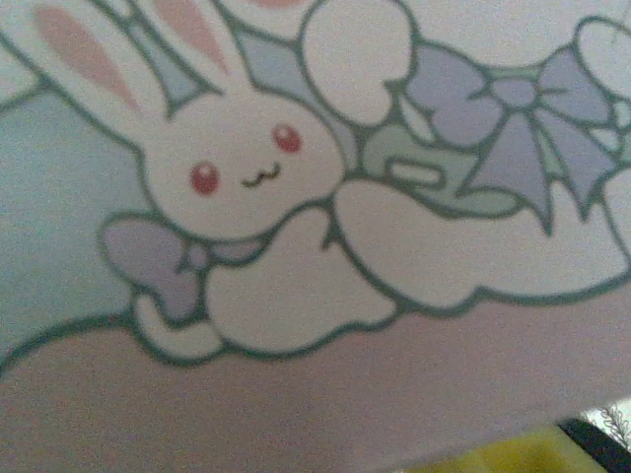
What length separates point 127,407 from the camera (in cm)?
10.5

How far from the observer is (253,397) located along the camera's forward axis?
0.109 meters
